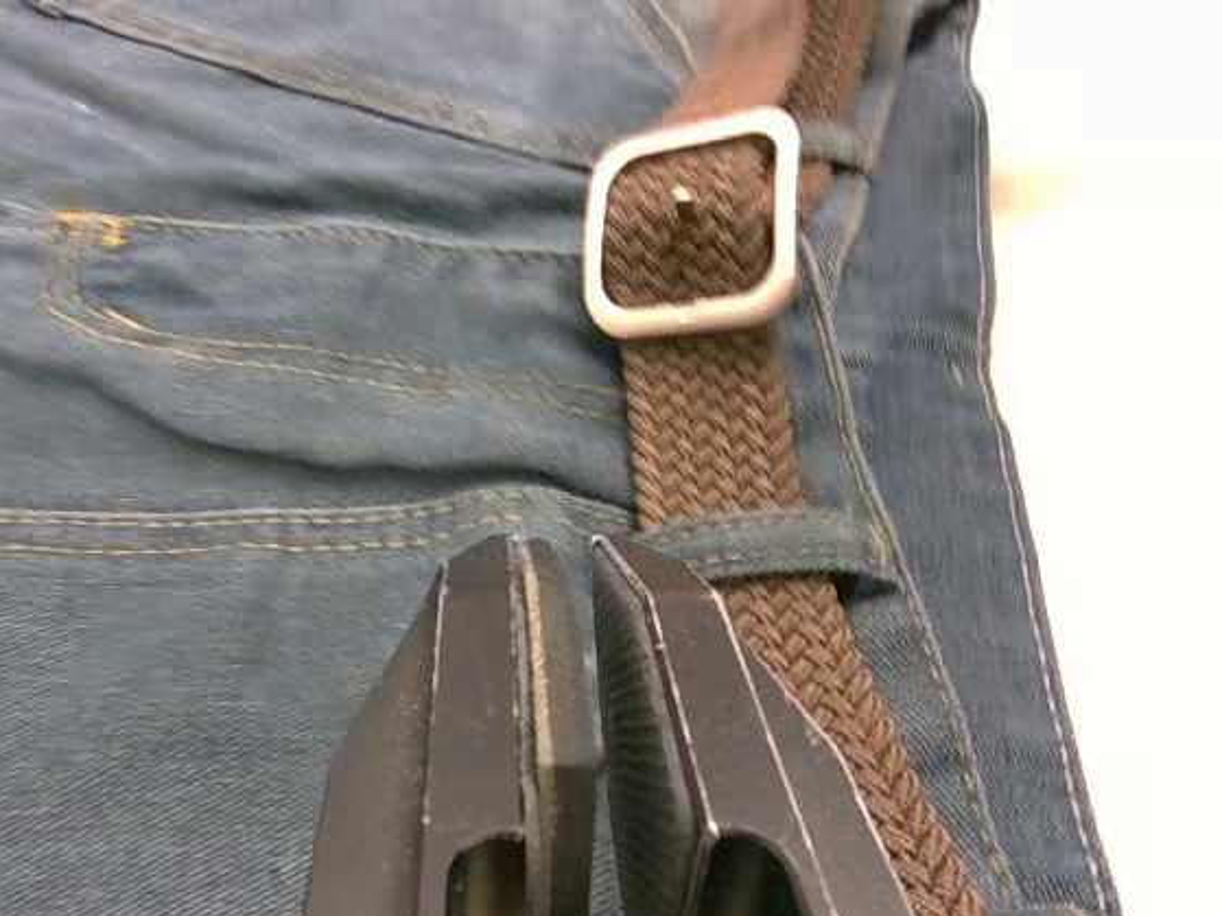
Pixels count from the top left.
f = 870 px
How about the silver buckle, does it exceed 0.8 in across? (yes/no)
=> Yes.
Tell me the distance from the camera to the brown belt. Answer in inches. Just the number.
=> 7
